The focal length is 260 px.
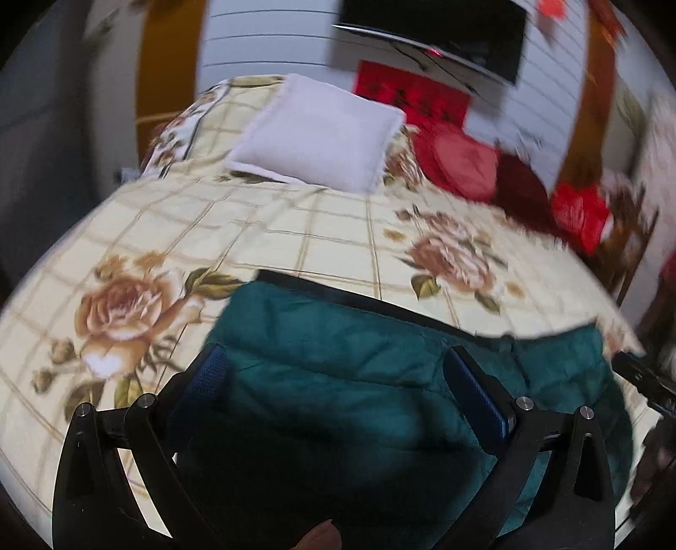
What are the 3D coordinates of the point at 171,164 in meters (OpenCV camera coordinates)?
(-0.465, -0.319, 0.584)

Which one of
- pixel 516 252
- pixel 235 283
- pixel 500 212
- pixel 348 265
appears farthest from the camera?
pixel 500 212

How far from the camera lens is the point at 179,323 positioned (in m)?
0.24

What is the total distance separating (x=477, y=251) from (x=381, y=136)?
0.41m

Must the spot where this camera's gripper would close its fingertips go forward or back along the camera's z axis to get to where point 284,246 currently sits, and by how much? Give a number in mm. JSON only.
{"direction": "forward", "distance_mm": 252}

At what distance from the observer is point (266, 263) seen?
1.128ft

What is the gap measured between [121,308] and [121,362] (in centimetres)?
8.0

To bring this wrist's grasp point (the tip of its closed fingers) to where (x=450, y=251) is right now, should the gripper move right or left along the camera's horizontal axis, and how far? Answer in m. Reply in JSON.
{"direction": "right", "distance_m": 0.220}

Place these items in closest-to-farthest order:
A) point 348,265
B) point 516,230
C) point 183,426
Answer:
1. point 183,426
2. point 348,265
3. point 516,230

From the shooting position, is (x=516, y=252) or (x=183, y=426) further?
(x=516, y=252)

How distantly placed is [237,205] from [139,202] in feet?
0.67

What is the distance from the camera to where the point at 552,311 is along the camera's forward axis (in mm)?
368

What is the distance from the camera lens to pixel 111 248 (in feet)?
0.98

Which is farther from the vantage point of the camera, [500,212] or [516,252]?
[500,212]

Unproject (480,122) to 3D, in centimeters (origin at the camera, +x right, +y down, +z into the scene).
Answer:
(63.1, -67.0, 85.4)

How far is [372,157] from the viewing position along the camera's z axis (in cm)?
63.8

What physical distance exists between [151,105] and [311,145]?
2.811 ft

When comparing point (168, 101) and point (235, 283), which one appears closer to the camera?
point (235, 283)

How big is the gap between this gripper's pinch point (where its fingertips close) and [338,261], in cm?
25.2

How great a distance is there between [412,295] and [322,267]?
13.0cm

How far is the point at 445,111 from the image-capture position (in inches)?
33.18

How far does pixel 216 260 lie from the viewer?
32.7 cm

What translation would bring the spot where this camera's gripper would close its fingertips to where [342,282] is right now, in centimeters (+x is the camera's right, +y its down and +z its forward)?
(1.0, -2.8, 21.1)

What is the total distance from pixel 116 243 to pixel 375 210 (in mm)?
500

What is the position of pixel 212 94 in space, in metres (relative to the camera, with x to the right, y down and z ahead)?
(-0.416, -0.619, 0.651)

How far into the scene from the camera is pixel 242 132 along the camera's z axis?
0.64 m

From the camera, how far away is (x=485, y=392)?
0.240 ft
